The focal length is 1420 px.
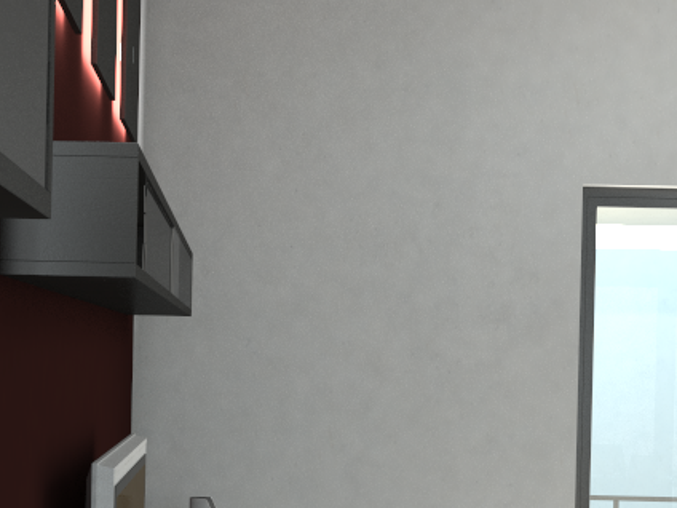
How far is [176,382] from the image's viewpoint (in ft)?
23.3

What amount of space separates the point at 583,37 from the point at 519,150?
0.65m

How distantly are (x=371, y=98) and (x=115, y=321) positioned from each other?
1.95m

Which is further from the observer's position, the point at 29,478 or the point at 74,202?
the point at 29,478

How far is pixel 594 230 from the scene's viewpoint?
7393 millimetres

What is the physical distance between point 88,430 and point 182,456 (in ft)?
6.77

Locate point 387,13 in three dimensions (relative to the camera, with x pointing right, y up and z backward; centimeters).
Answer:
(24, 121, -729)

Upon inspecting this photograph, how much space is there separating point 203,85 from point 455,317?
1729mm

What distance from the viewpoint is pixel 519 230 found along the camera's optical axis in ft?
23.8

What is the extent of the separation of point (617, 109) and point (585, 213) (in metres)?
0.54

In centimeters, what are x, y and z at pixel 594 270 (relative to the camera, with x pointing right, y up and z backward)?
(130, -9, -738)

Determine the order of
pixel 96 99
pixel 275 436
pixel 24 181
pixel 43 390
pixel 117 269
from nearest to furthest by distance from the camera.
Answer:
1. pixel 24 181
2. pixel 117 269
3. pixel 43 390
4. pixel 96 99
5. pixel 275 436

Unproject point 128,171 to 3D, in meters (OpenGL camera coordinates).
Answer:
(-0.47, 0.18, -3.15)

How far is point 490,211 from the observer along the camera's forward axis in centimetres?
726

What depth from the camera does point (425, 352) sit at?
283 inches

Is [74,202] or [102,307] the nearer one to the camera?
[74,202]

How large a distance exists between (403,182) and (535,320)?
0.96m

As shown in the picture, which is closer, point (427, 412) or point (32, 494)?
point (32, 494)

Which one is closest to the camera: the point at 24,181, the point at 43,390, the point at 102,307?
the point at 24,181

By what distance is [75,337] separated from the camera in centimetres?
461

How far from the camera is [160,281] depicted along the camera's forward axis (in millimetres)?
4289

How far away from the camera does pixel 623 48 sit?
7.36m

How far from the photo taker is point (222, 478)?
7.07 metres
